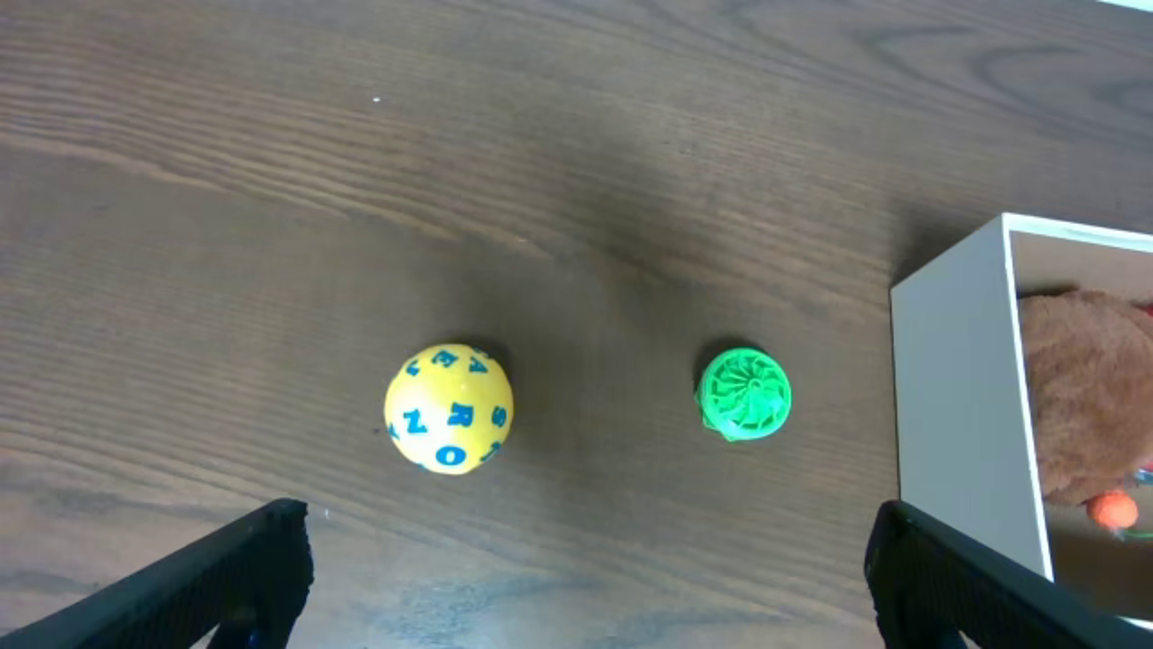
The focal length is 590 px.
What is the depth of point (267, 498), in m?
0.32
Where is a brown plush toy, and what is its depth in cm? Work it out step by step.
Location: (1087, 332)
Opposite edges: (1082, 291), (1106, 490)
Apparent size = √((1106 - 1082)² + (490 - 291)²) = 200 px
Real size ≈ 11.0 cm
Distance = focal length · real size / apparent size = 590 · 11.0 / 200 = 32.5 cm
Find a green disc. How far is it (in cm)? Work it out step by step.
Location: (743, 393)
Opposite edges: (730, 349), (757, 437)
Apparent size = √((757 - 730)² + (437 - 349)²) = 92 px
Real size ≈ 5.1 cm
Distance = focal length · real size / apparent size = 590 · 5.1 / 92 = 32.7 cm
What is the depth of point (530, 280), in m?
0.37
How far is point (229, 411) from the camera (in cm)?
32.9
